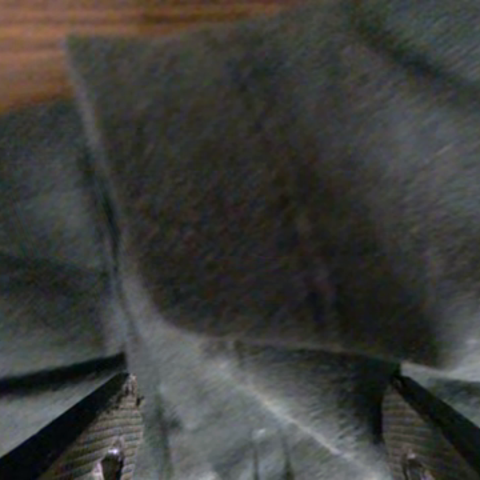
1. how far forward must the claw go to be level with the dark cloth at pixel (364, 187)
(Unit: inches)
0.7
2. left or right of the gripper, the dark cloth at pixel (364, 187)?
right
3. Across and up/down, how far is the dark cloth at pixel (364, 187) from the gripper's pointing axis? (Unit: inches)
0.9 right, then 1.7 up
